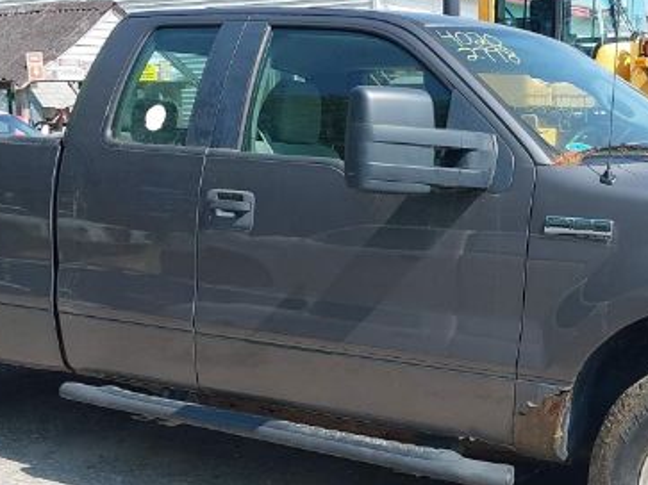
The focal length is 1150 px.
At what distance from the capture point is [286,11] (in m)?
4.60

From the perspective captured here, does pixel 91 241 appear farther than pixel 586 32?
No

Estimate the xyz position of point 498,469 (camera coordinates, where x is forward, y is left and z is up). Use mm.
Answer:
(3754, -579, -753)

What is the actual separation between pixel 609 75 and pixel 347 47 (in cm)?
115

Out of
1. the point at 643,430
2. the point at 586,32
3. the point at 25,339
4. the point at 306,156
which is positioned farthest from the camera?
the point at 586,32

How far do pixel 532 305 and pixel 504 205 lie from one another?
348mm

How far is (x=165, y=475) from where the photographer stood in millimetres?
5148

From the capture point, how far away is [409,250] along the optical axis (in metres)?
3.98

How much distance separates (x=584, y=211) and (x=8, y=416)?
3.60m

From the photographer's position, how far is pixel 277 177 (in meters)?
4.29

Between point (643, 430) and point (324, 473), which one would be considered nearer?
point (643, 430)

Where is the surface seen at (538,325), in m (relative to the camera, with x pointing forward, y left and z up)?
(3.76, -0.71, -0.27)

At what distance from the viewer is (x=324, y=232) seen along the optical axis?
164 inches

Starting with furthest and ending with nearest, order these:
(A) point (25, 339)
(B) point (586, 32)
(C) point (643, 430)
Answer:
(B) point (586, 32) > (A) point (25, 339) > (C) point (643, 430)

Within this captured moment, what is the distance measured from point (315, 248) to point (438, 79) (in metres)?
0.75

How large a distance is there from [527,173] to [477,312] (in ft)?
1.63

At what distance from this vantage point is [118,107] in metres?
4.82

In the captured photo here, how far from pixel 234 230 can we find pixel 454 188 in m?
0.94

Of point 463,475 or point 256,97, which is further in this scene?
point 256,97

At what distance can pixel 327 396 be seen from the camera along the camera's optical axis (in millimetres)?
4222

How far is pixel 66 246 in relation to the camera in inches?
191

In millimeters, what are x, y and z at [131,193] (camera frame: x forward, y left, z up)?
(4645, 759, 193)

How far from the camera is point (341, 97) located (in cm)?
433
